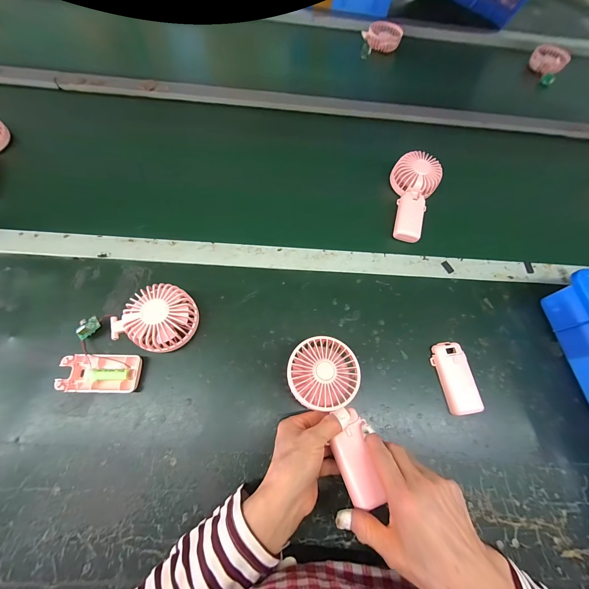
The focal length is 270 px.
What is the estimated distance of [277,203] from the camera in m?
0.640

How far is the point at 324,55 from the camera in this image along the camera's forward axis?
0.779 metres

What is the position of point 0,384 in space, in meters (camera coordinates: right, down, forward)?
(-0.368, 0.112, 0.337)

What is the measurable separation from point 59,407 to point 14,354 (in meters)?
0.102

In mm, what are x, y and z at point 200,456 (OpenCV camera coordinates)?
(-113, 194, 321)

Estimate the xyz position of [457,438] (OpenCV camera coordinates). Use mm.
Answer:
(212, 188, 349)

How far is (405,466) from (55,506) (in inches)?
14.69

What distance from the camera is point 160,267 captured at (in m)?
0.414

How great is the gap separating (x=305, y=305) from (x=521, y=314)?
342mm

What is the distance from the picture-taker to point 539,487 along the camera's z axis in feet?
1.098

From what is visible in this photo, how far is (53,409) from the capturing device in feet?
1.077

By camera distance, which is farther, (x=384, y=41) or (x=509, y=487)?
(x=384, y=41)

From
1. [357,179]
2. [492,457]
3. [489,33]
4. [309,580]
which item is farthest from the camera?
[489,33]

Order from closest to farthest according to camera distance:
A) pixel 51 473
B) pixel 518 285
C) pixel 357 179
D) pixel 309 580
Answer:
1. pixel 309 580
2. pixel 51 473
3. pixel 518 285
4. pixel 357 179

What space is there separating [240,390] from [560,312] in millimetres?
483

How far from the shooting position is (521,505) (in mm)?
325

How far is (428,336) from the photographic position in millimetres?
404

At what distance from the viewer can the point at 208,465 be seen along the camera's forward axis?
0.319 meters

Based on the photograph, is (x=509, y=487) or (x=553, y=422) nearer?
(x=509, y=487)

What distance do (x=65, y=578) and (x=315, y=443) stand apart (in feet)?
0.942

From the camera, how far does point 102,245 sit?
1.368 ft

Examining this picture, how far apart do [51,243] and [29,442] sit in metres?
0.279

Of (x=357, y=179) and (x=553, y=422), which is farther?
(x=357, y=179)
